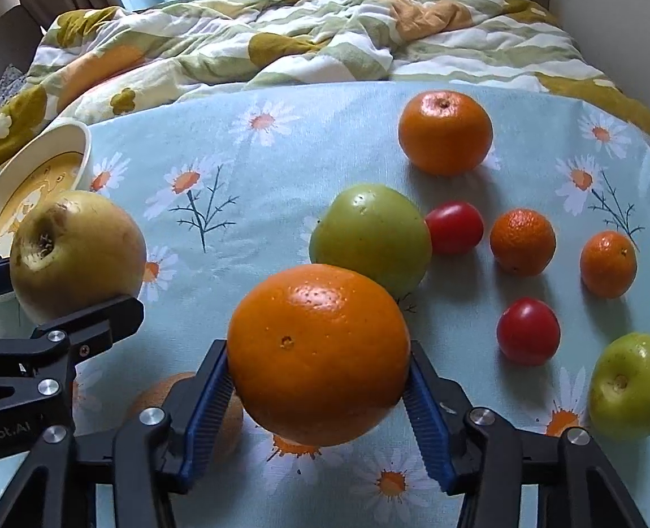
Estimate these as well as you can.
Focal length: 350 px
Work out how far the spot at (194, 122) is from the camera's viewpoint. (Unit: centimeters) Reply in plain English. The camera sees the spot at (194, 122) at a depth of 26.7 cm.
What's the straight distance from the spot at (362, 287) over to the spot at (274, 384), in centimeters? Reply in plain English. The Euclidean distance from the spot at (362, 287) to the spot at (274, 384) measures 3.7 cm.
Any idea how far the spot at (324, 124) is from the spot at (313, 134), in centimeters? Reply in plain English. The Euclidean distance from the spot at (324, 124) to the spot at (313, 134) measures 1.3 cm.
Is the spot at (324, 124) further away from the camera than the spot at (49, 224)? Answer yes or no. Yes.
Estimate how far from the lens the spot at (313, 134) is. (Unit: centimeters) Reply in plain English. The spot at (313, 134) is at a depth of 23.7 cm.
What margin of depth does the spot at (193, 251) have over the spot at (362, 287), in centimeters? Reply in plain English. The spot at (193, 251) is farther from the camera than the spot at (362, 287) by 10.2 cm.
